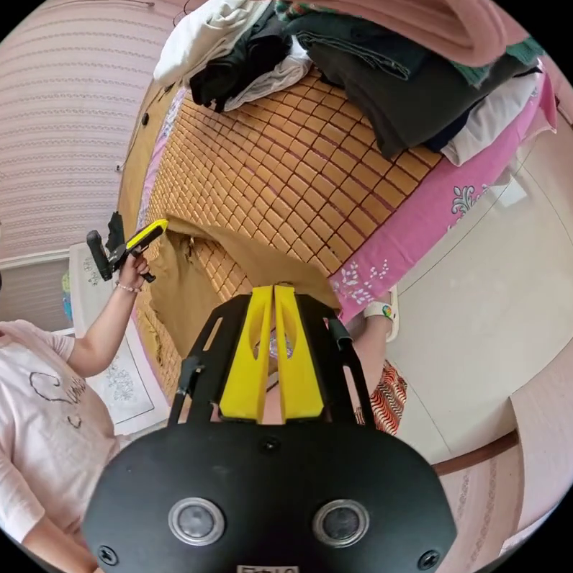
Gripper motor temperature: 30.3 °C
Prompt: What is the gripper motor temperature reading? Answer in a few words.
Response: 30.3 °C

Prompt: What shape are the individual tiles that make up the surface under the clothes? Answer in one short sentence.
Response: They are small rectangles.

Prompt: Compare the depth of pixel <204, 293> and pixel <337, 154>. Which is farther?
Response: pixel <204, 293>

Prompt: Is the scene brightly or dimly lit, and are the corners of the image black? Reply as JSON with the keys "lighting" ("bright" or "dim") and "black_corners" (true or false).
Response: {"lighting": "bright", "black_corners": true}

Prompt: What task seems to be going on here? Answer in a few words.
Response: Handling or folding clothes

